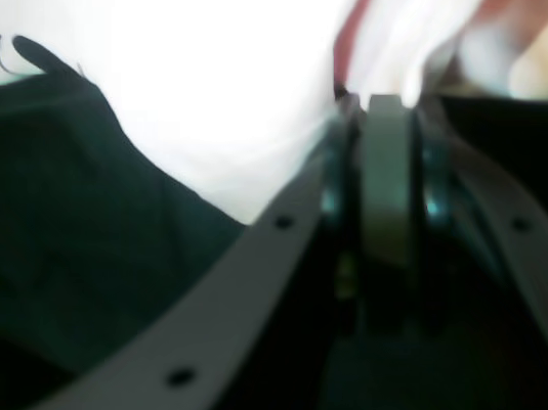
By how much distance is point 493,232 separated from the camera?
0.254ft

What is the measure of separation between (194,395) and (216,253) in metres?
0.17

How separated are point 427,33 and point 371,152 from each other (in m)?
0.03

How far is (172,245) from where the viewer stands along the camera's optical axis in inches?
9.94

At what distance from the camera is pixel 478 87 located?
0.372 feet

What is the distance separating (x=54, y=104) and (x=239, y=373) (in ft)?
0.77

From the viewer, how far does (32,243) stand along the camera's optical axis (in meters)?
0.35

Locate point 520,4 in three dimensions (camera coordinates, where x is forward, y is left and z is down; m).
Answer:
(0.101, -0.048, -0.040)

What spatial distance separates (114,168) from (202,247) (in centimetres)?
5.5

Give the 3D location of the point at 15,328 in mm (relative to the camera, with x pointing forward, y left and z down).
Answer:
(430, 168, 82)

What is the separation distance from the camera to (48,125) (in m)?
0.28

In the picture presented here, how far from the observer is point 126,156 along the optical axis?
0.25 m

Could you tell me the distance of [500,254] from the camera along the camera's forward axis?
7.4 cm

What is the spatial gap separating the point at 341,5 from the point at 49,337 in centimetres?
34.2

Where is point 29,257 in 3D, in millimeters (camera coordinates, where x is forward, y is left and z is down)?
(363, 135, 29)

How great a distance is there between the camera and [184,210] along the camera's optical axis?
0.775 ft

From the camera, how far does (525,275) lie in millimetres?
68
